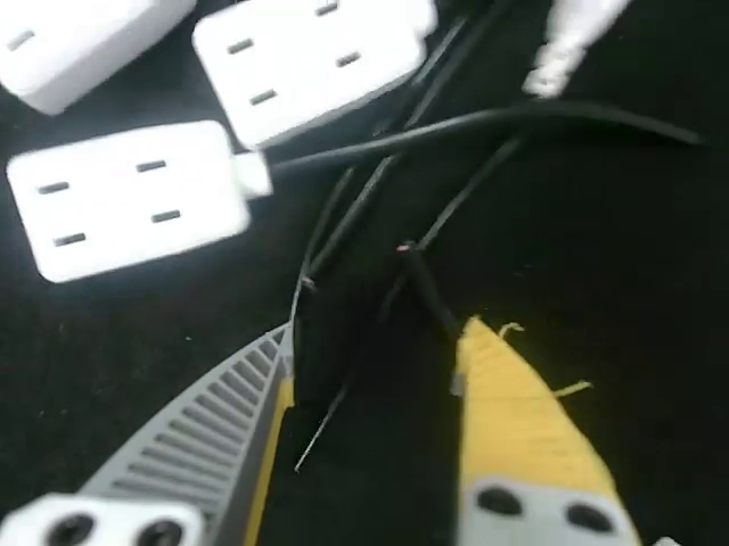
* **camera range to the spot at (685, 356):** 17.0 cm
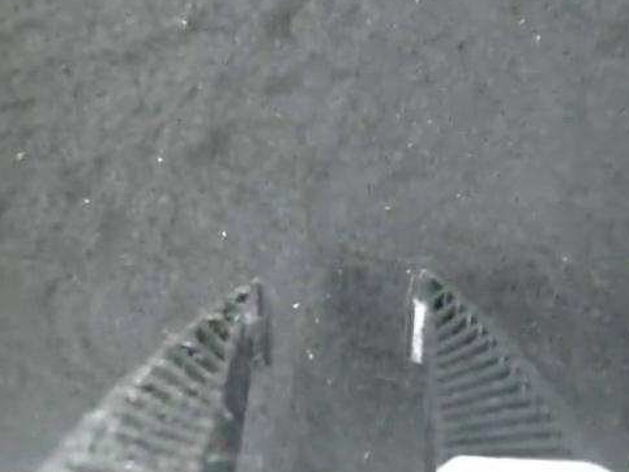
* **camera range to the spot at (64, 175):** 14.7 cm
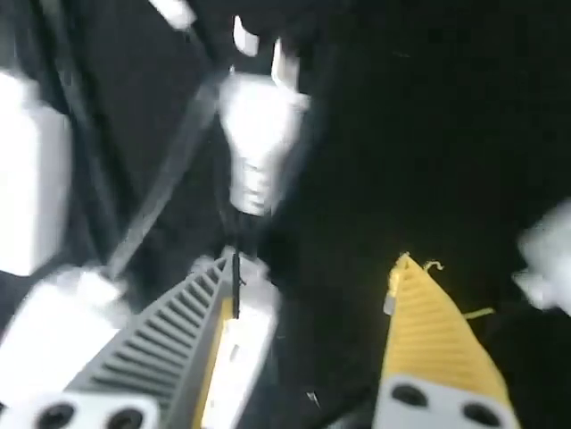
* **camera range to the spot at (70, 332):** 15.1 cm
